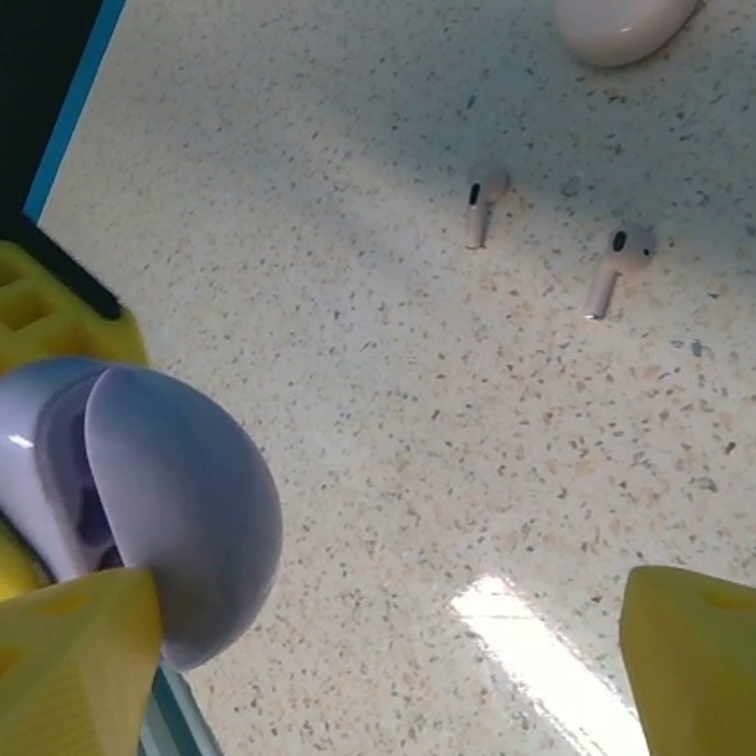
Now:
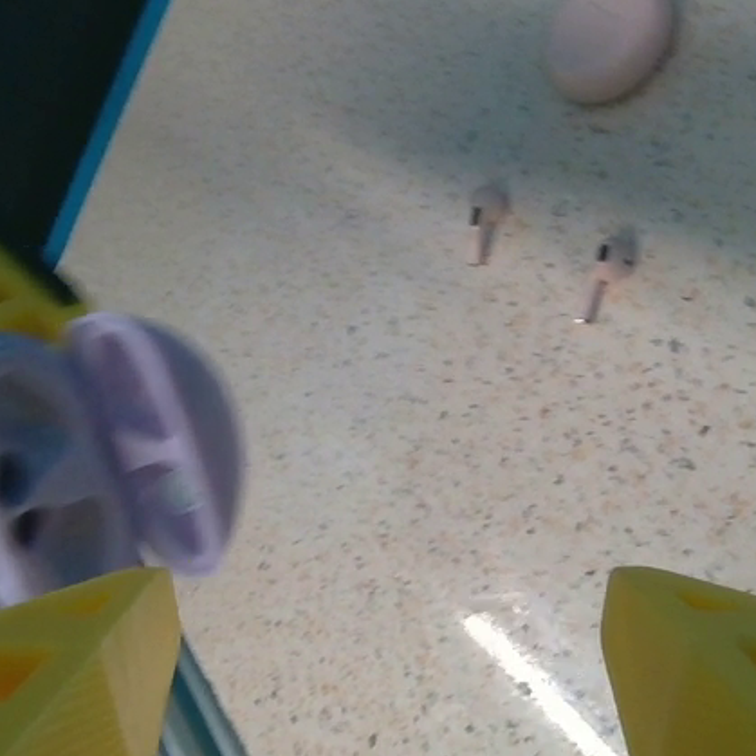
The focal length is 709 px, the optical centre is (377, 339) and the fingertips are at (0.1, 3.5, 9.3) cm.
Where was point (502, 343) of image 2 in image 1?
[502, 337]
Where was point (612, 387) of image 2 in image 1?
[625, 392]
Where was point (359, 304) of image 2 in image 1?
[346, 286]
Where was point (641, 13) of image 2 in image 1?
out of view
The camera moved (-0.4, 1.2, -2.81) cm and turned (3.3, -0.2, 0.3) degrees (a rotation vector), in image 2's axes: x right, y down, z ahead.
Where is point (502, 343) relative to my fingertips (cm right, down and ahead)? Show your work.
In image 1: (502, 337)
Lens distortion: small
Corrected for the turn = (502, 337) rotated by (-3.3, 0.2, -0.3) degrees = (505, 377)
Parallax in y = 377 − 343 = 34 px
Pixels from centre = 377 − 339 = 38 px
Depth = (focal length × move down − pixels from centre × move ahead) ÷ parallax = (709 × 1.2 − 38 × (-2.81)) ÷ 34 = (850.8 − (-106.78)) ÷ 34 = 957.58 ÷ 34 = 28.2 cm
Right of the camera = (x − centre x) × depth ÷ focal length = (502 − 377) × 28.2 ÷ 709 = 5.0 cm
Down from the camera = (y − centre y) × depth ÷ focal length = (343 − 339) × 28.2 ÷ 709 = 0.2 cm
Offset = (right, down, depth) − fingertips = (5.0, 0.2, 28.2) − (0.1, 3.5, 9.3) = (4.9, -3.3, 18.9) cm
Between the fingers? no
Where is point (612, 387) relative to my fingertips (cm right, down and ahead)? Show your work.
In image 1: (625, 392)
Lens distortion: small
Corrected for the turn = (625, 392) rotated by (-3.3, 0.2, -0.3) degrees = (630, 432)
Parallax in y = 432 − 387 = 45 px
Pixels from centre = 432 − 339 = 93 px
Depth = (focal length × move down − pixels from centre × move ahead) ÷ parallax = (709 × 1.2 − 93 × (-2.81)) ÷ 45 = (850.8 − (-261.33)) ÷ 45 = 1112.13 ÷ 45 = 24.7 cm
Right of the camera = (x − centre x) × depth ÷ focal length = (612 − 377) × 24.7 ÷ 709 = 8.2 cm
Down from the camera = (y − centre y) × depth ÷ focal length = (387 − 339) × 24.7 ÷ 709 = 1.7 cm
Offset = (right, down, depth) − fingertips = (8.2, 1.7, 24.7) − (0.1, 3.5, 9.3) = (8.1, -1.8, 15.4) cm
Between the fingers? no
